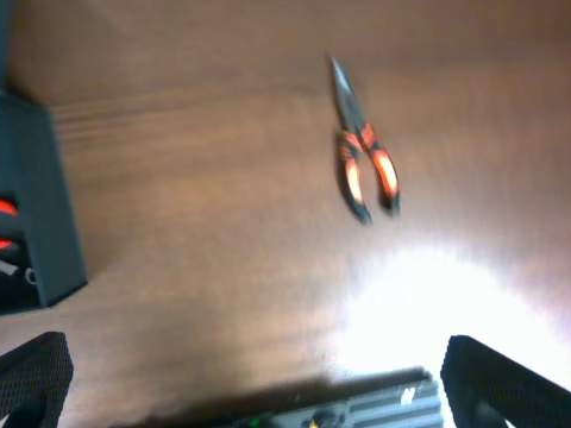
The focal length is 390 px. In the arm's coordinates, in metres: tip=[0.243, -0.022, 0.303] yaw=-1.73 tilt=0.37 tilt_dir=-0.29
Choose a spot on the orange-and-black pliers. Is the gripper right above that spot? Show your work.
Orange-and-black pliers: at (358, 138)
Spot straight below the gripper: (241, 227)
Error right in the image ≈ 0.122 m
Error up in the image ≈ 0.097 m
Image right, in the arm's axes = (cos(yaw), sin(yaw)) = (cos(-1.73), sin(-1.73)) = (-0.159, -0.987)
Image up, in the arm's axes = (-sin(yaw), cos(yaw)) = (0.987, -0.159)
Move = error right × image right + error up × image up = 0.122 × (-0.159, -0.987) + 0.097 × (0.987, -0.159) = (0.076, -0.136) m
Target = tip + move = (0.243, -0.022) + (0.076, -0.136) = (0.319, -0.158) m
Length of the move = √(0.076² + (-0.136)²) = 0.156 m
Lined up (within 0.02 m)? 0.156 ≥ 0.02, so no
